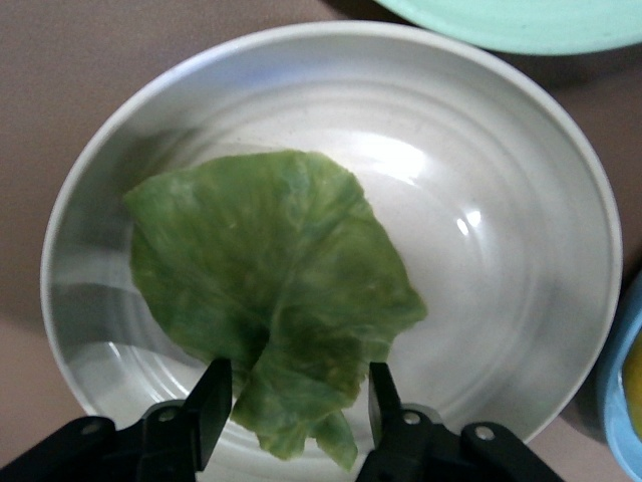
<question>In this image, would the beige plate at (x=502, y=201) be right or left of the lettuce?</question>
<answer>right</answer>
<question>Given the beige plate at (x=502, y=201), is the lettuce down or up from it in the picture?</question>
<answer>down</answer>
